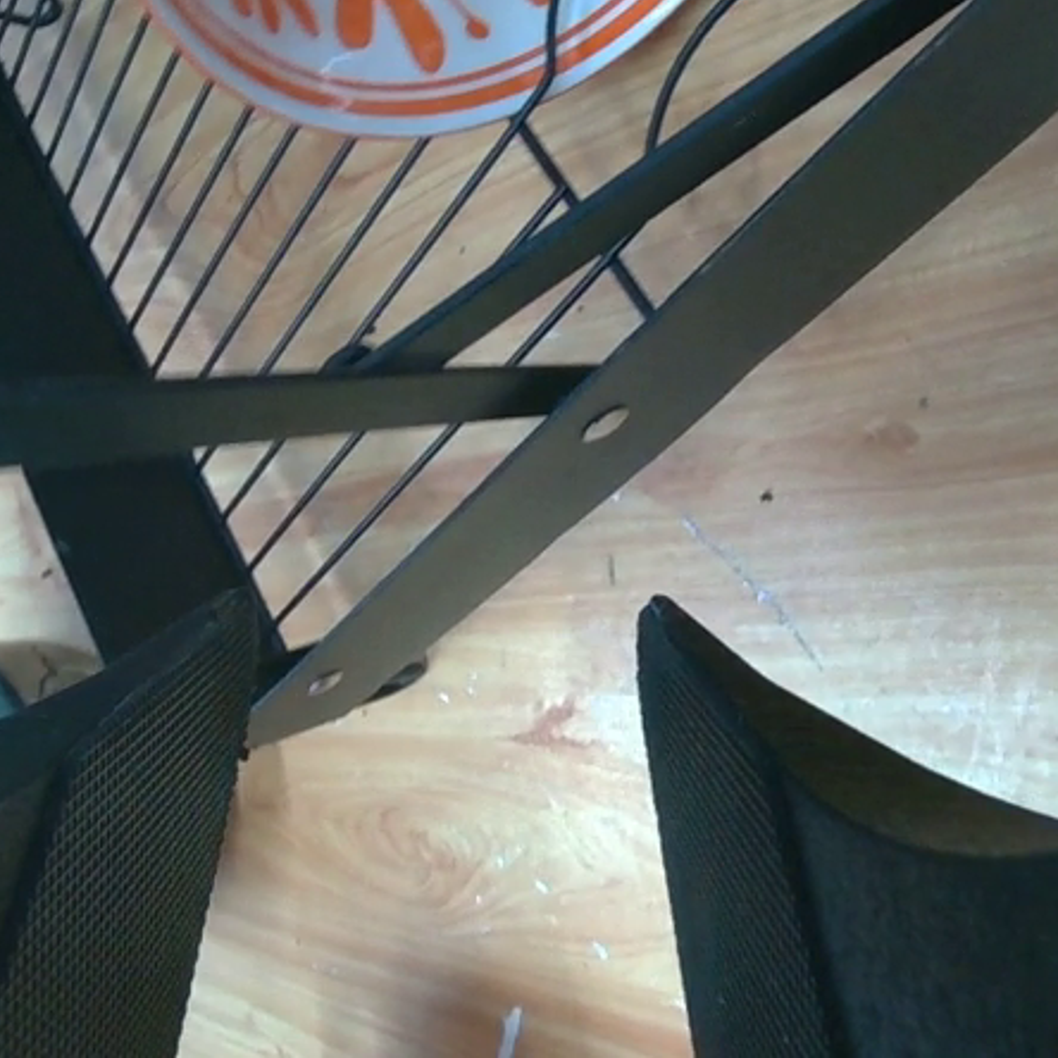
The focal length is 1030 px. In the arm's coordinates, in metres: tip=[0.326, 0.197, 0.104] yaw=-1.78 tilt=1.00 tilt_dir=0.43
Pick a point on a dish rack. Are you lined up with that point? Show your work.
Dish rack: at (322, 391)
Going straight down, the gripper lands at: (746, 535)
Gap right in the picture ~ 0.007 m, after correcting for the viewing angle (in raw pixels, the point is left of the landing spot)
Gap up in the picture ~ 0.033 m
Picture right, in the arm's axes = (cos(yaw), sin(yaw)) = (cos(-1.78), sin(-1.78)) = (-0.208, -0.978)
Picture up, in the arm's axes = (-sin(yaw), cos(yaw)) = (0.978, -0.208)
Move = gap right * picture right + gap up * picture up = 0.007 * (-0.208, -0.978) + 0.033 * (0.978, -0.208) = (0.031, -0.014) m
Target = tip + move = (0.326, 0.197) + (0.031, -0.014) = (0.357, 0.183) m
Length of the move = sqrt(0.031**2 + (-0.014)**2) = 0.034 m
Lined up (within 0.02 m)? 0.034 >= 0.02, so no
